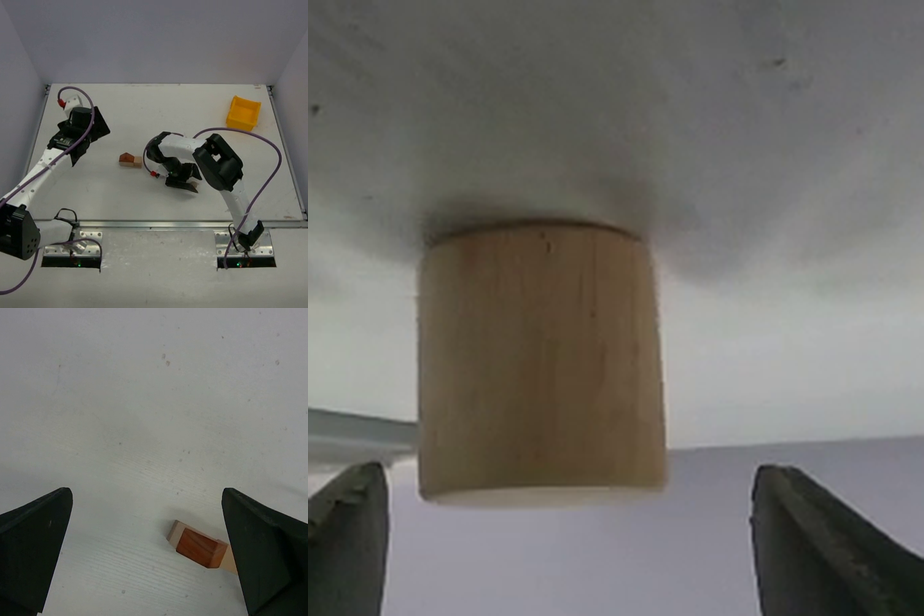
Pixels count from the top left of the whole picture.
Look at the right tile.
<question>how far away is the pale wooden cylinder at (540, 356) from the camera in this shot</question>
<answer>0.113 meters.</answer>
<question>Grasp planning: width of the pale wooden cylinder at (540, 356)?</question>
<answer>0.028 meters.</answer>
